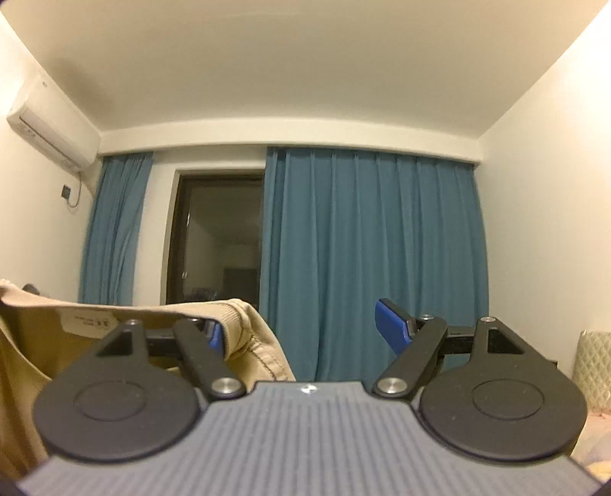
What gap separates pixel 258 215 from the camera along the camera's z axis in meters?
2.091

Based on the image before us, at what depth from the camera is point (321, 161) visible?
1.971 metres

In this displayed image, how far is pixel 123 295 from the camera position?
1742mm

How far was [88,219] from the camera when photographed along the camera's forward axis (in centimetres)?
181.8

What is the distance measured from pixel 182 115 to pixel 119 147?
606 mm

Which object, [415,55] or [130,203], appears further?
[130,203]

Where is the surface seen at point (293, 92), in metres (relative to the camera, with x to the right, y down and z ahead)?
(-0.106, -0.958, 1.687)

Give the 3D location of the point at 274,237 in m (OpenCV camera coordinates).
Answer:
(-0.228, -0.008, 1.829)

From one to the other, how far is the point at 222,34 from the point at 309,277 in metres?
1.535

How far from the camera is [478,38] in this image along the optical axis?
1.054 metres

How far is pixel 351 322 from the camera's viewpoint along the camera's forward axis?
171.2cm

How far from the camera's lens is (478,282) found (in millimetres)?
1758

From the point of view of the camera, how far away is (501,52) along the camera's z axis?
1.081 metres

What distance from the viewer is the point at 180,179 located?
2099 millimetres

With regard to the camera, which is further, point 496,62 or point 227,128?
point 227,128

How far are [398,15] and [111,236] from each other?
2.380m

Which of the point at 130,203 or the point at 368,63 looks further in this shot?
the point at 130,203

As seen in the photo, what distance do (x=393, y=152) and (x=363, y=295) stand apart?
105.4 cm

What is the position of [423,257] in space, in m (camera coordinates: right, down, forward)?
(0.766, 0.126, 1.809)

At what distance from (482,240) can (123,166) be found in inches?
114.32

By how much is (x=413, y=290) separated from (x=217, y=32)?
1.951 m
